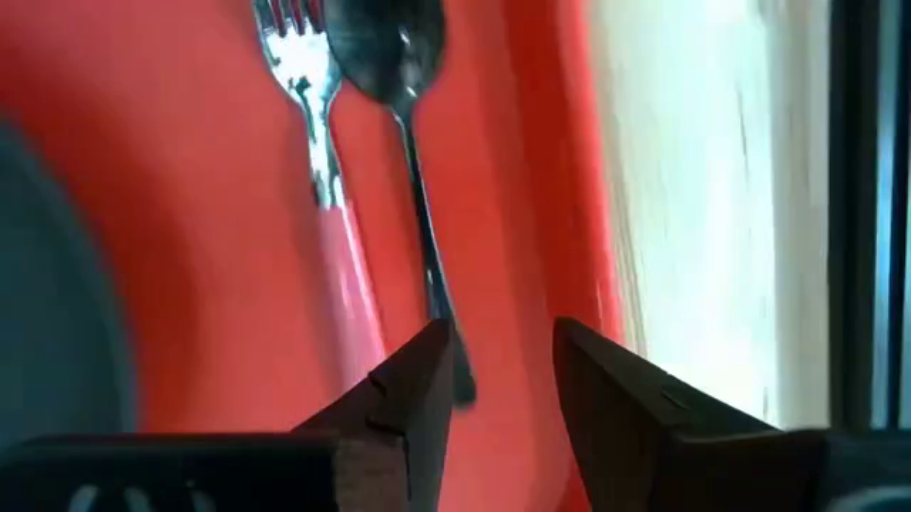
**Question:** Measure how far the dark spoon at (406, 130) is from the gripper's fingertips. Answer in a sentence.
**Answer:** Right now, the dark spoon at (406, 130) is 9.1 centimeters from the gripper tips.

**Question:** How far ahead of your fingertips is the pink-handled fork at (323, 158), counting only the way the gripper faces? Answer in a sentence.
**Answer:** Along where the gripper points, the separation between its tips and the pink-handled fork at (323, 158) is 6.5 centimeters.

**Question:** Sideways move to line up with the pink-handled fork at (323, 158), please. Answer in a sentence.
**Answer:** The side-to-side move that centers the gripper on the pink-handled fork at (323, 158) is 5.9 centimeters to the left.

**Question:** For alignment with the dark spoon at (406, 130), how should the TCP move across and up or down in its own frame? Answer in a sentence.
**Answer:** Aligning the claw with the dark spoon at (406, 130) in the tool frame takes 3.1 centimeters to the left and 4.0 centimeters up.

